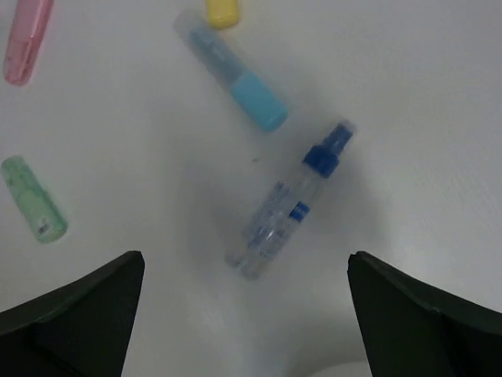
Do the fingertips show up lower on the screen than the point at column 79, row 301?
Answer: No.
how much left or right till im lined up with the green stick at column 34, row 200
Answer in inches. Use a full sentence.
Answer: The lateral shift required before the jaws line up with the green stick at column 34, row 200 is 7.5 in left.
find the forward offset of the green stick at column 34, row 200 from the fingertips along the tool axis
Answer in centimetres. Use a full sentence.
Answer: To be level with the green stick at column 34, row 200, the gripper must still advance 13.8 cm.
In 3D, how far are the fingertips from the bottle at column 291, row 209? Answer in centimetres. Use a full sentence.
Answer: The bottle at column 291, row 209 is located 13.7 cm from the end effector's fingertips.
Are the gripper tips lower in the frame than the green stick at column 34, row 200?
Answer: Yes.
